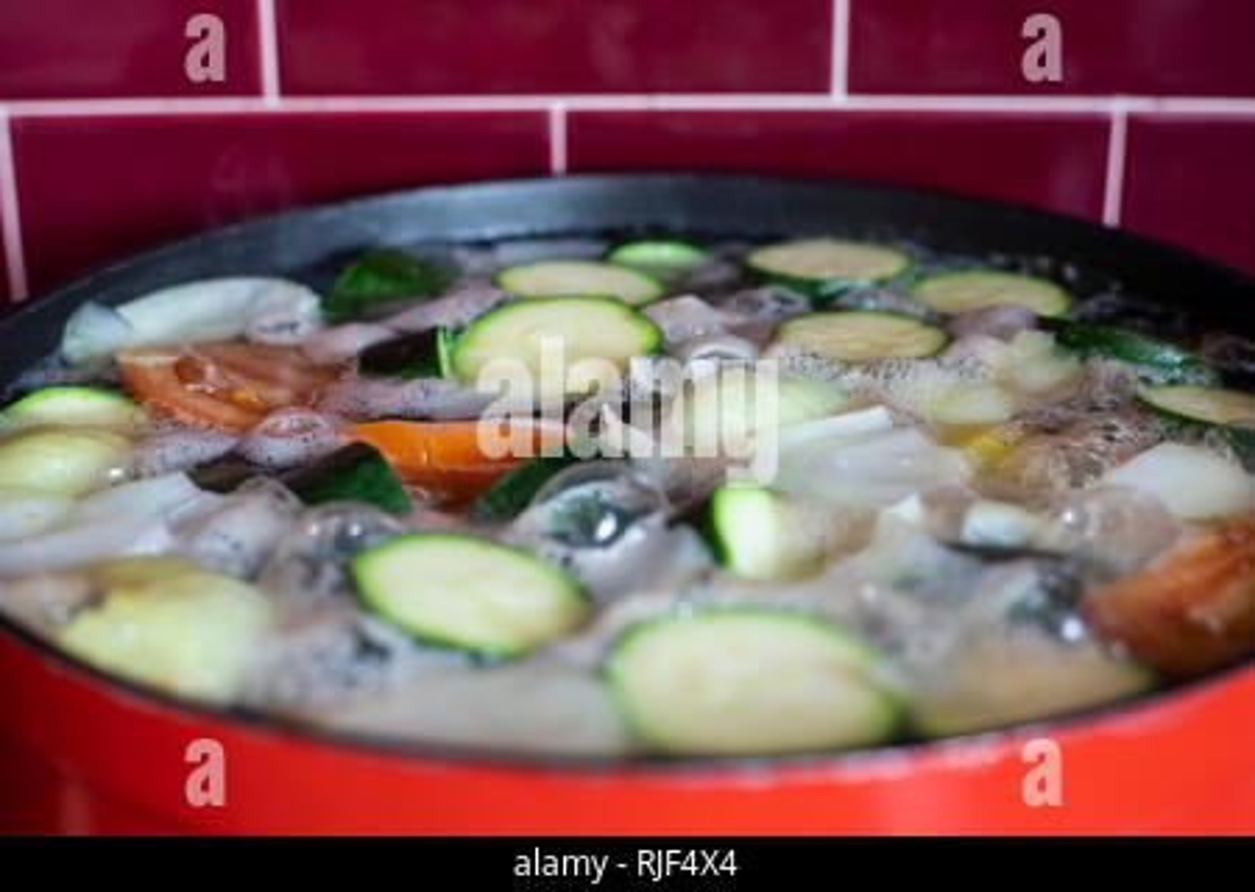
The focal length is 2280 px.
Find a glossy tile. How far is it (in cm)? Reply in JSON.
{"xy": [238, 168], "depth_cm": 57.5}
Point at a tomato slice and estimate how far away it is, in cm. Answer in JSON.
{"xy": [221, 380], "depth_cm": 48.4}
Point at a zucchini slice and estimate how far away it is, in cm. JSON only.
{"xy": [748, 684], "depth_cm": 37.8}
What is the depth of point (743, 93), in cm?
57.8
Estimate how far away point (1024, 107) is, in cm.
57.6
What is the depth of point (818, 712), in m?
0.373
